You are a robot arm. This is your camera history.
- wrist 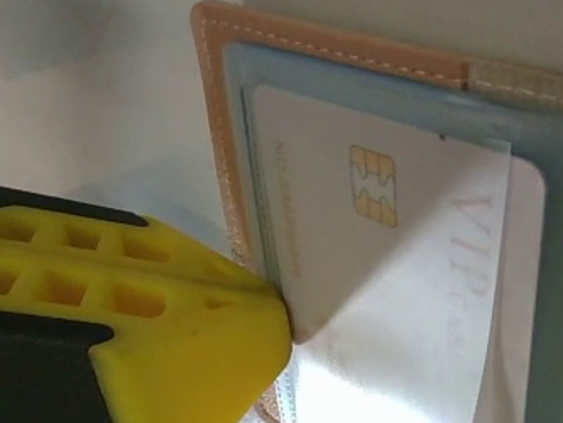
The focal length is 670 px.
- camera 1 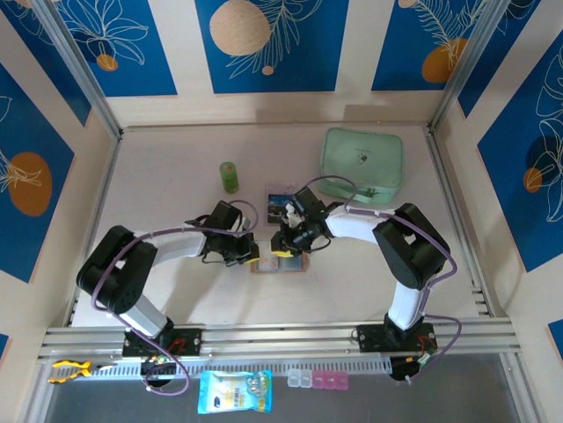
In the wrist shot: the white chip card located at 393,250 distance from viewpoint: 104 millimetres.
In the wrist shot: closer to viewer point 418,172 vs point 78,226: Point 418,172.
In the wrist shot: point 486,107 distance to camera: 81 millimetres.
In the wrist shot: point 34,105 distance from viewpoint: 224 millimetres.
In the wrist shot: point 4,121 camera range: 256 millimetres.
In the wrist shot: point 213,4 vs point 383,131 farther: Point 213,4.
